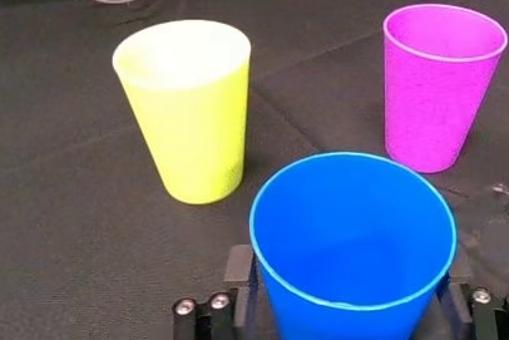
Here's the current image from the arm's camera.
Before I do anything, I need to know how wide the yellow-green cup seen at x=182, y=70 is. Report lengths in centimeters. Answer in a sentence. The yellow-green cup seen at x=182, y=70 has a width of 5.3 cm.
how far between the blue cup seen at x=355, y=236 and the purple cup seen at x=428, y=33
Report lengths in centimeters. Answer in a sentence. Between the blue cup seen at x=355, y=236 and the purple cup seen at x=428, y=33, the distance is 14.7 cm.
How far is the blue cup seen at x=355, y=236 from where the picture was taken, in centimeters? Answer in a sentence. In this image, the depth of the blue cup seen at x=355, y=236 is roughly 19.6 cm.
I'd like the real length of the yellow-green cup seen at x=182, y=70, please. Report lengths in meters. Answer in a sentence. The true length of the yellow-green cup seen at x=182, y=70, not its pixel size, is 0.095 m.
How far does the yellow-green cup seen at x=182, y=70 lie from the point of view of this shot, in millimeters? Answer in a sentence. From the viewpoint of this photo, the yellow-green cup seen at x=182, y=70 is 264 mm away.
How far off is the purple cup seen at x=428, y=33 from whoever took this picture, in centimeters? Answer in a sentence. From where the picture was taken, the purple cup seen at x=428, y=33 is about 29.1 cm away.
